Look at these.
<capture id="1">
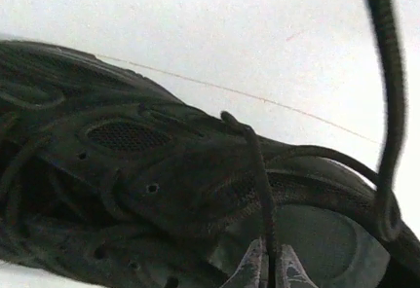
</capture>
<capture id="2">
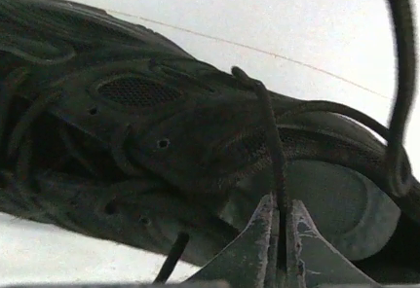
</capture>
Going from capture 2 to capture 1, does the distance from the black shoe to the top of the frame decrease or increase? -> Increase.
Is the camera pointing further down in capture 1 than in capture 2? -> No.
